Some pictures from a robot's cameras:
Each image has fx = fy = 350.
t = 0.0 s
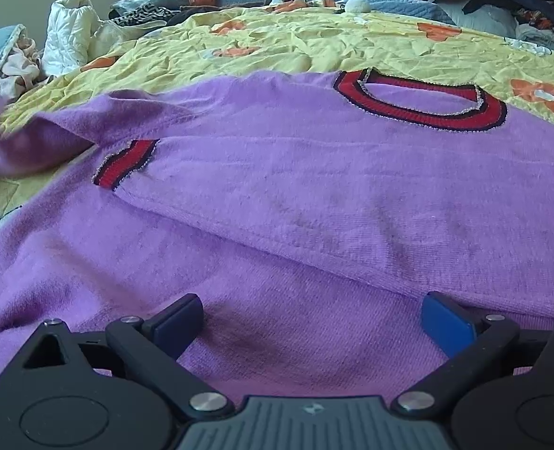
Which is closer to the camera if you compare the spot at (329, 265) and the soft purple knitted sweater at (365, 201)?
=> the spot at (329, 265)
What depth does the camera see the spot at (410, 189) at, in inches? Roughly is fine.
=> 8 in
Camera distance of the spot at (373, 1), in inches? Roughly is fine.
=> 34 in
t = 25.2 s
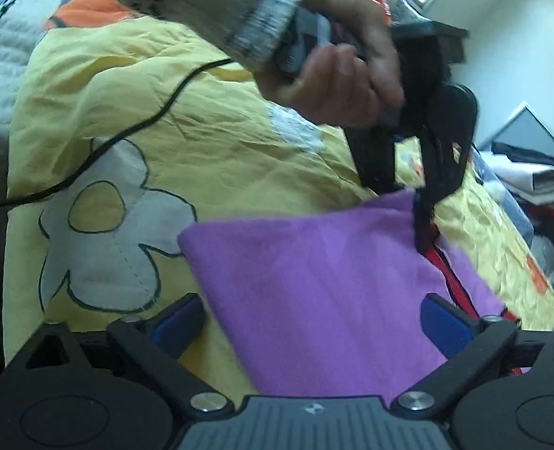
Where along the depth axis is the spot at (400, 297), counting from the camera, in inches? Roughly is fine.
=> 9 in
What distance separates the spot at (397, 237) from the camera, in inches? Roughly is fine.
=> 10 in
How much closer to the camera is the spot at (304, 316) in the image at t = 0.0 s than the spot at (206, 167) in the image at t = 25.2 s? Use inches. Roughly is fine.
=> 2 in
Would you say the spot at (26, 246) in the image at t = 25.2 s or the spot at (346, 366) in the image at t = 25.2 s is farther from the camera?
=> the spot at (346, 366) in the image at t = 25.2 s
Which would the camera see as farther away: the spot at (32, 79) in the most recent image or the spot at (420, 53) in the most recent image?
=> the spot at (420, 53) in the most recent image
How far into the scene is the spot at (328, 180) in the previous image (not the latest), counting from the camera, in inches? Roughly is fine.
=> 9 in
